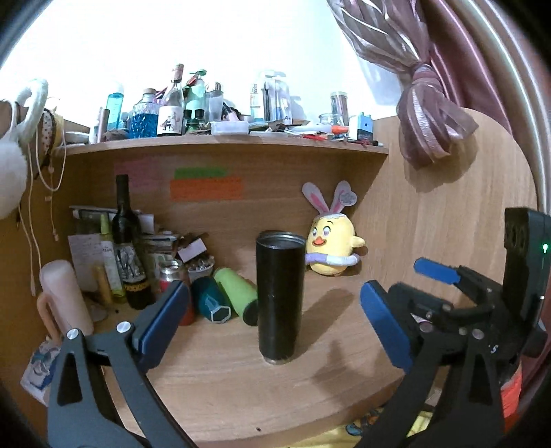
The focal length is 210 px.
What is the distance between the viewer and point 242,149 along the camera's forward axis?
0.450 metres

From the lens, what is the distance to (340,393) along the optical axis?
0.724ft

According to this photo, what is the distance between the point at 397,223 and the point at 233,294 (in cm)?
40.9

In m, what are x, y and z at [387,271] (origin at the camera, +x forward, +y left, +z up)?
(0.483, -0.294, -0.126)

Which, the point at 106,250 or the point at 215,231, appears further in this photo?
the point at 215,231

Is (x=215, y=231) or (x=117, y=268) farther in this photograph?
(x=215, y=231)

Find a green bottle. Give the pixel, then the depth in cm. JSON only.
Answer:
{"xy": [237, 300], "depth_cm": 39.3}

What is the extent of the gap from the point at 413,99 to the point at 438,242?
0.280 meters

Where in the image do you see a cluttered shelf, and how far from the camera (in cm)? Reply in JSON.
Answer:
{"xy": [223, 141], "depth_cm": 34.3}

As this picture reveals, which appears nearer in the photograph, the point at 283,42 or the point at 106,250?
the point at 106,250

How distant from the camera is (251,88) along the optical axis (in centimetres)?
48.9

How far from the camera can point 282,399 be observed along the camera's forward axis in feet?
0.711

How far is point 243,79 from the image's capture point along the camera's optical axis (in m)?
0.525

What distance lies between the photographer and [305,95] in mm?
595

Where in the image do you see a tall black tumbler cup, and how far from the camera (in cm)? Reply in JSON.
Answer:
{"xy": [279, 298], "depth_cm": 25.0}

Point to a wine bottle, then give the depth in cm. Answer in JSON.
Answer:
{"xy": [127, 248], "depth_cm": 34.7}

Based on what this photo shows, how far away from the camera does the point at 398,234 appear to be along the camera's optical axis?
448mm

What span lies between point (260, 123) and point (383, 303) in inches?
15.31

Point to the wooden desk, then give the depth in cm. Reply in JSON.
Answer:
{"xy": [241, 396], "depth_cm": 22.0}

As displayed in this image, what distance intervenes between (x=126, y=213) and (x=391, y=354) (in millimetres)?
459

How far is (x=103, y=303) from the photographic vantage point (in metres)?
0.361

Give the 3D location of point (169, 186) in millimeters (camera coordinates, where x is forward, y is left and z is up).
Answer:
(526, 291, 99)

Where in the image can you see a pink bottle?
(63, 300)
